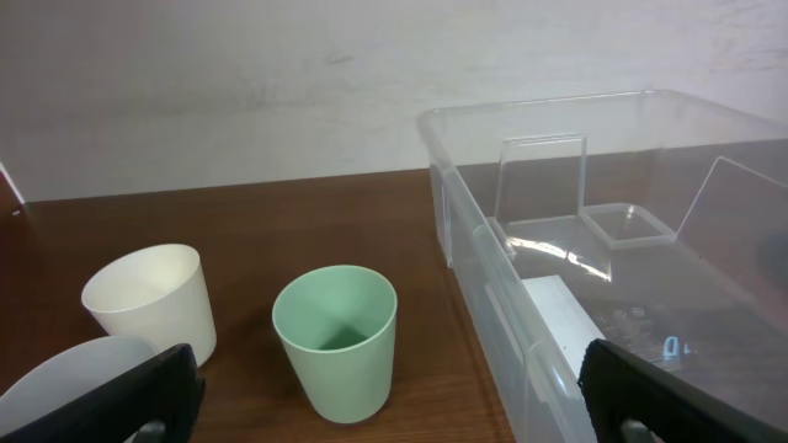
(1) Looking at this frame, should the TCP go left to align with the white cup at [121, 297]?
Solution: yes
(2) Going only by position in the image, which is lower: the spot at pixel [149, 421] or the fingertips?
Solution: the spot at pixel [149, 421]
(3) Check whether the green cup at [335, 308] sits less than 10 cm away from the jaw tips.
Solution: no
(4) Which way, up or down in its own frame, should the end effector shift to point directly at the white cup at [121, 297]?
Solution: down
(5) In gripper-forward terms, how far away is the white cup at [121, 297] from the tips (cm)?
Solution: 17.7 cm
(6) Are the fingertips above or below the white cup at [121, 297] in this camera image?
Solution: below
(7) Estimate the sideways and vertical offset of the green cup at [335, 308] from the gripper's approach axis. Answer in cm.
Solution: left: 4.3 cm, then down: 11.2 cm
